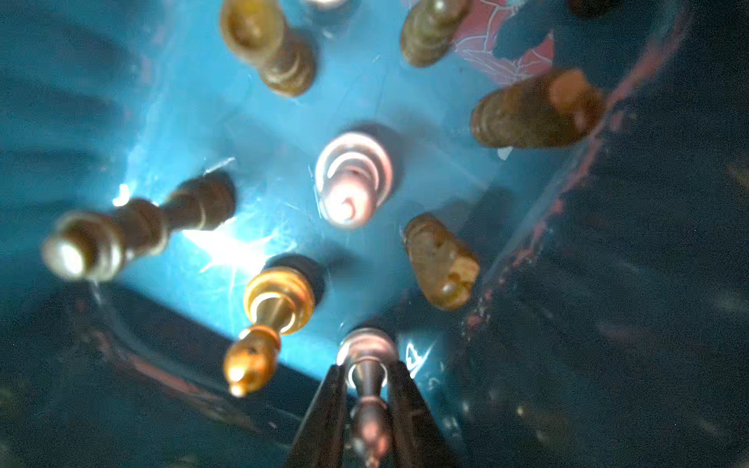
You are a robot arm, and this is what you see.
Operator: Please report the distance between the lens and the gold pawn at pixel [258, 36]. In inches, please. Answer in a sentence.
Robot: The depth is 2.2 in.
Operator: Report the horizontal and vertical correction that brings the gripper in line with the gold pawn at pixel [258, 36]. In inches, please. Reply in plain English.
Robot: Needs 0.9 in left and 3.8 in up to point at the gold pawn at pixel [258, 36].
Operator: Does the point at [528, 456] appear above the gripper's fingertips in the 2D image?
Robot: No.
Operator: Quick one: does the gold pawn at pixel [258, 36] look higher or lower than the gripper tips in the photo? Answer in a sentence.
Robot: The gold pawn at pixel [258, 36] is higher in the photo.
